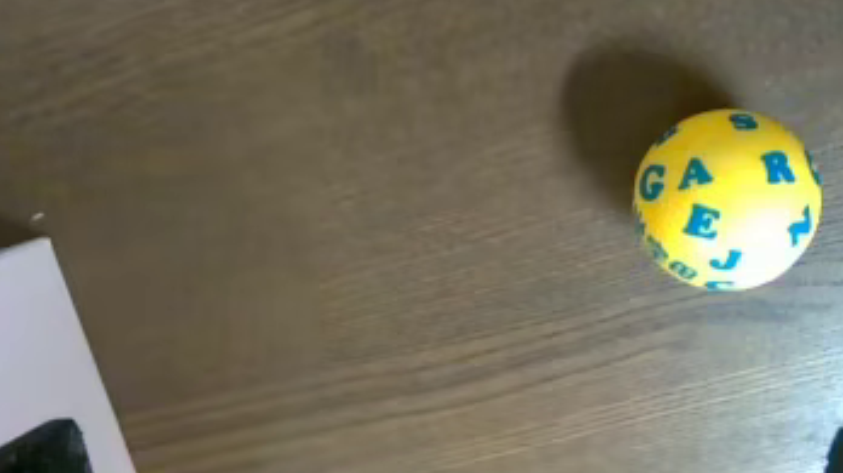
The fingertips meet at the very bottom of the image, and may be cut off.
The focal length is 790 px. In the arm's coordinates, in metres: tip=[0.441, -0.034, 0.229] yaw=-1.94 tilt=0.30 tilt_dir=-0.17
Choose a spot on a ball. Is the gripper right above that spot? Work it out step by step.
Ball: pixel (730, 195)
Where the gripper would land: (505, 187)
Gap right in the picture ~ 0.076 m
Gap up in the picture ~ 0.008 m
Picture right, in the arm's axes = (cos(yaw), sin(yaw)) = (cos(-1.94), sin(-1.94)) = (-0.361, -0.933)
Picture up, in the arm's axes = (-sin(yaw), cos(yaw)) = (0.933, -0.361)
Move = gap right * picture right + gap up * picture up = 0.076 * (-0.361, -0.933) + 0.008 * (0.933, -0.361) = (-0.020, -0.074) m
New position = tip + move = (0.441, -0.034) + (-0.020, -0.074) = (0.421, -0.108) m
Distance to move = sqrt((-0.020)**2 + (-0.074)**2) = 0.077 m
Lined up (within 0.02 m)? 0.077 >= 0.02, so no
